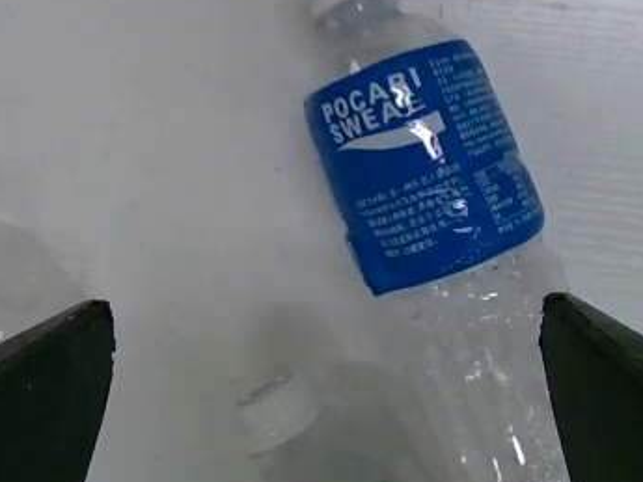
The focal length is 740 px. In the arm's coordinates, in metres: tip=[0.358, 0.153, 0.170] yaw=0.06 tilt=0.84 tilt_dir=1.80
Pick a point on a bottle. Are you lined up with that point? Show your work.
Bottle: pixel (433, 188)
Going straight down, the gripper lands at: (386, 263)
Gap right in the image ~ 0.015 m
Gap up in the image ~ 0.023 m
Image right, in the arm's axes = (cos(yaw), sin(yaw)) = (cos(0.06), sin(0.06)) = (0.998, 0.060)
Image up, in the arm's axes = (-sin(yaw), cos(yaw)) = (-0.060, 0.998)
Move = gap right * image right + gap up * image up = 0.015 * (0.998, 0.060) + 0.023 * (-0.060, 0.998) = (0.014, 0.024) m
Target = tip + move = (0.358, 0.153) + (0.014, 0.024) = (0.372, 0.177) m
Length of the move = sqrt(0.014**2 + 0.024**2) = 0.028 m
Lined up (within 0.02 m)? 0.028 >= 0.02, so no
